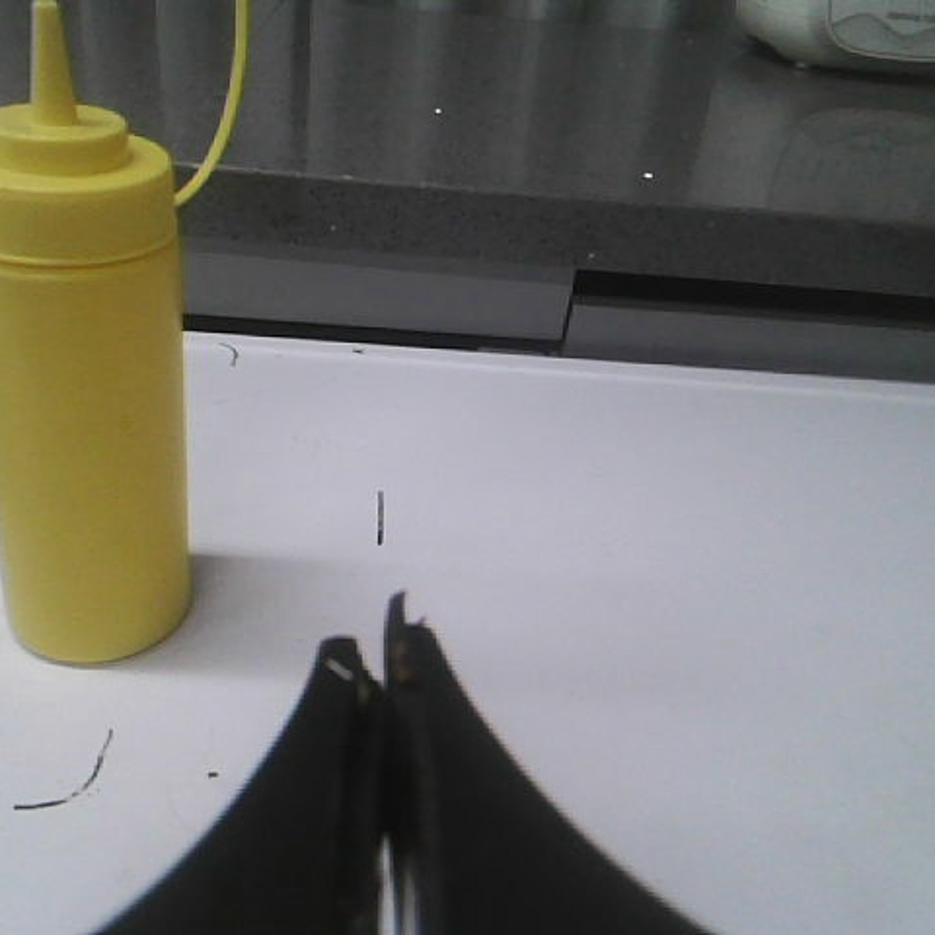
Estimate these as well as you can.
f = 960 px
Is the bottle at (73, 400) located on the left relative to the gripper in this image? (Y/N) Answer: Y.
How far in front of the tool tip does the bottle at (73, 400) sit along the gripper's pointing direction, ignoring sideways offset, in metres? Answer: 0.156 metres more.
